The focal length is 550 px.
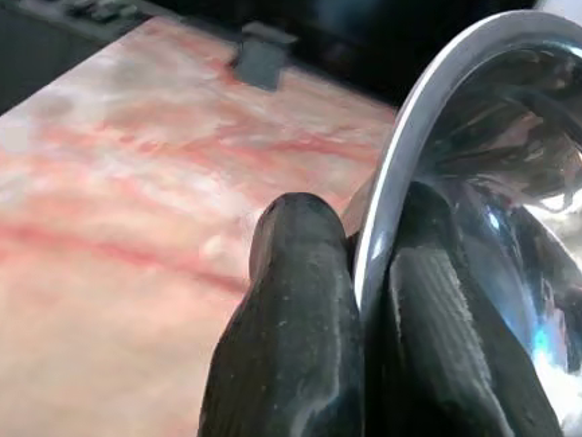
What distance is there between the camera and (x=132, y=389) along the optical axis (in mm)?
263

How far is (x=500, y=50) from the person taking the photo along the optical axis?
0.341 feet

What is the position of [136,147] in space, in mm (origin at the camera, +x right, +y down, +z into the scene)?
(-140, -65, 495)

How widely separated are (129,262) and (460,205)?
0.247 metres

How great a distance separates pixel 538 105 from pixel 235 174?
407 mm

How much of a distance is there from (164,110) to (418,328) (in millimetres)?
580

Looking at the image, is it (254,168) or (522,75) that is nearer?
(522,75)

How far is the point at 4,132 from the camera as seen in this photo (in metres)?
0.426

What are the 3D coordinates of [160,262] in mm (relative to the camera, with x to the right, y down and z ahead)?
(-84, 28, 358)

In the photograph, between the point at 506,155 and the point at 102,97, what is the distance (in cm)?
50.3

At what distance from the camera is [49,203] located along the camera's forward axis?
367 mm

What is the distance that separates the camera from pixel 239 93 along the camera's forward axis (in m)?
0.819

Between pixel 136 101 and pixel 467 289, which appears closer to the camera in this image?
pixel 467 289

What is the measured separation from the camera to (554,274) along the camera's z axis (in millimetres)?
166

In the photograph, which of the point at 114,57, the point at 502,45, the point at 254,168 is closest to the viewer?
the point at 502,45

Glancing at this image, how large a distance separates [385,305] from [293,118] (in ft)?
2.485

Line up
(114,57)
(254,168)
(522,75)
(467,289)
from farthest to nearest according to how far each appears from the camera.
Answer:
1. (114,57)
2. (254,168)
3. (522,75)
4. (467,289)

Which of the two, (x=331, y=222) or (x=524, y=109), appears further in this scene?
(x=524, y=109)

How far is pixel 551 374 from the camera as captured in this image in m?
0.165

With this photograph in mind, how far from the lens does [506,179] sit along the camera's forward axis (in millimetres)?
155

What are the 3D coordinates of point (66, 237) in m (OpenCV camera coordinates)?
(-0.139, 0.011, 0.342)

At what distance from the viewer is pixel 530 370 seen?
61 mm
